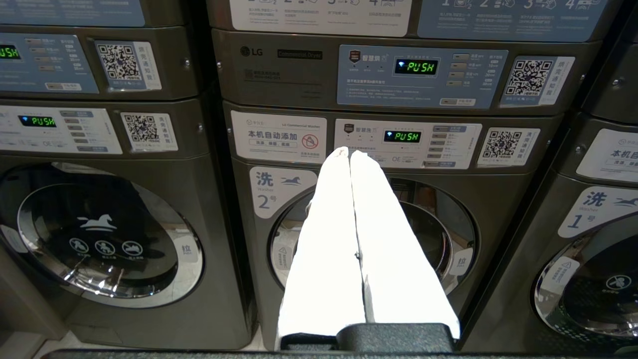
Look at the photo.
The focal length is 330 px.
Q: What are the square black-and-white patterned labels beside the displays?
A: They are QR codes.
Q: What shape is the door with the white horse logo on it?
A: The door is round.
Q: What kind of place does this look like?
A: A self-service laundry
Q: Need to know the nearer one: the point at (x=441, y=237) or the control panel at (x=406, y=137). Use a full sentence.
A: In the depth comparison of the point at (x=441, y=237) and the control panel at (x=406, y=137), the closer one is the control panel at (x=406, y=137).
